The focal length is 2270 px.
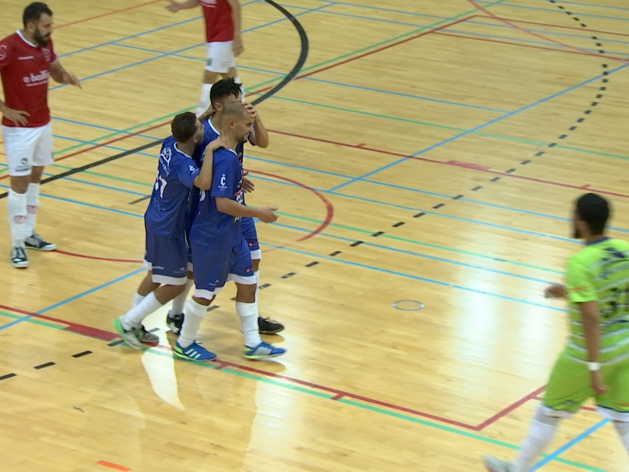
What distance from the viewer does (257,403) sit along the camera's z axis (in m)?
13.8

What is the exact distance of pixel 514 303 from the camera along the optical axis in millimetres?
16677

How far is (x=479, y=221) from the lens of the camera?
19.9m

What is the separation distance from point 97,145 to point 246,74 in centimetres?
559

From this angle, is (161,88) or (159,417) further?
(161,88)

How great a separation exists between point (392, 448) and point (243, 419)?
1.08m

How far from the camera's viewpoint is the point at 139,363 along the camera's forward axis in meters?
14.9

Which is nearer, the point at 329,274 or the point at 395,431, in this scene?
the point at 395,431

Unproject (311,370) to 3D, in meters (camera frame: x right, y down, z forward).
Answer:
(-0.02, 0.87, 14.69)

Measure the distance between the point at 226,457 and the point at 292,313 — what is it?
3.80 m

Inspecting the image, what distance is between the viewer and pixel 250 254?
14905 millimetres

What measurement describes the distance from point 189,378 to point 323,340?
53.6 inches

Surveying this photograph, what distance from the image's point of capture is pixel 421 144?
2383cm

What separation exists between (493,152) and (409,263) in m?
5.52

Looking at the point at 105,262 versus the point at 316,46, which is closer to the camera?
the point at 105,262

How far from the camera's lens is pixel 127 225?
1948 cm

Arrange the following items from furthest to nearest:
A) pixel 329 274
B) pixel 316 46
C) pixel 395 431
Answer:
1. pixel 316 46
2. pixel 329 274
3. pixel 395 431

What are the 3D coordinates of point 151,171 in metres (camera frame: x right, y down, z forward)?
(-1.58, -0.63, 22.10)

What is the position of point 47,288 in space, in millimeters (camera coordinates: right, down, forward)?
(-2002, 396, 17055)

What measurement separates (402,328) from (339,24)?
18.6 metres

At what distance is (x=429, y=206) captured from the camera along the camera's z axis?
20.5 meters

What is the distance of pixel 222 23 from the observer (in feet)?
75.7

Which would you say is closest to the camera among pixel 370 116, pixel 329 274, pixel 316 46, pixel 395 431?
pixel 395 431
